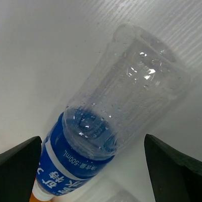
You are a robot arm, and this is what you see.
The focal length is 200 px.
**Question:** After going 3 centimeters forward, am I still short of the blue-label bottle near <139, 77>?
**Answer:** Yep

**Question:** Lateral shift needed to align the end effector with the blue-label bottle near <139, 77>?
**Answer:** 43 millimeters to the right

